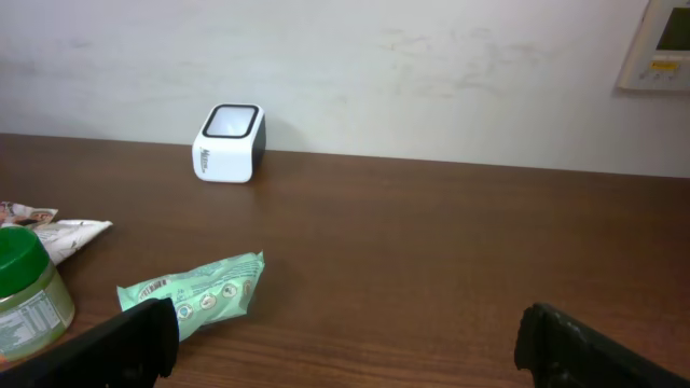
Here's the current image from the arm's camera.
[request] How far to go forward till I'm level with the packet in inches?
[reply] For the fingertips to be even with the packet, the arm must advance 5.9 inches.
[request] What's the sideways correction so the jaws line up with the packet in inches?
[reply] The horizontal offset in the image from the tool tip to the packet is 4.7 inches left.
